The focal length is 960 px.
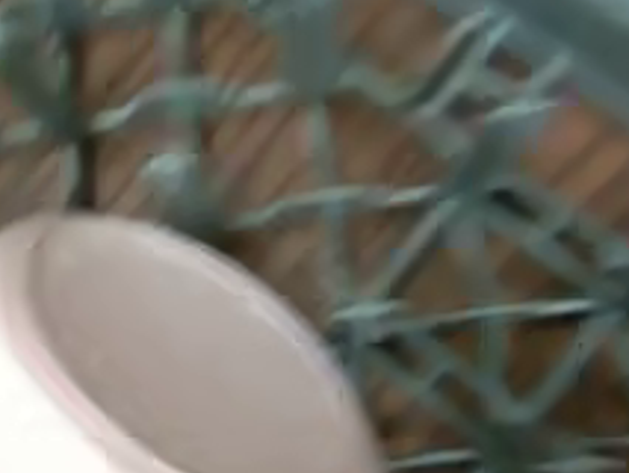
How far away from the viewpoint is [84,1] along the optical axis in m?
0.308

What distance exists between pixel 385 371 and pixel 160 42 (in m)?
0.124

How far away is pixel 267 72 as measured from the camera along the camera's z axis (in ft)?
0.997

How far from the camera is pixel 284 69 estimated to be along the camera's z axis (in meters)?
0.304

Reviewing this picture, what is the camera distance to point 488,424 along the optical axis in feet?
0.917

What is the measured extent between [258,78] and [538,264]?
0.324 feet

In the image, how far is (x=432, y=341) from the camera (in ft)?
0.935

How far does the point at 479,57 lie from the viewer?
299 millimetres

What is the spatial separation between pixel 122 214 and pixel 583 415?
0.473 feet

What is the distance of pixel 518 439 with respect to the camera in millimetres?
279

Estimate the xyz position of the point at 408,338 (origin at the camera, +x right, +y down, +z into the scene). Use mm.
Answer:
(25, 30, 286)

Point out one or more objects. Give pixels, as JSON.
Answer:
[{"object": "upturned bowl", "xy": [107, 456]}]

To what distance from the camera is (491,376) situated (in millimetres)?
283

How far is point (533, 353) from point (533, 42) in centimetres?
8.7

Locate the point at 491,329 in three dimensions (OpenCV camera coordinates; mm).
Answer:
(48, 27, 286)
